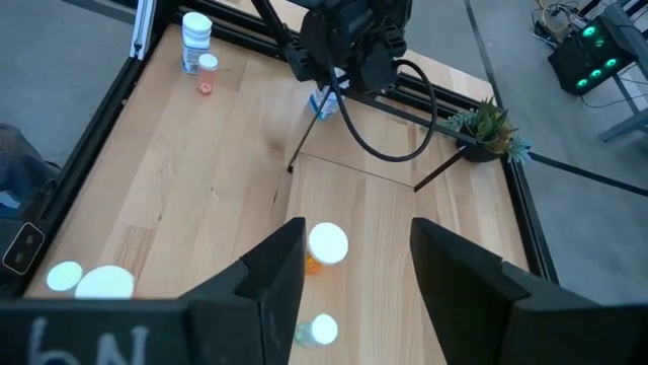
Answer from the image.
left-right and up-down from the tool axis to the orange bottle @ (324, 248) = left: 1.0 centimetres, down: 13.5 centimetres
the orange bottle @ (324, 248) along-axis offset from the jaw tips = 20.7 centimetres
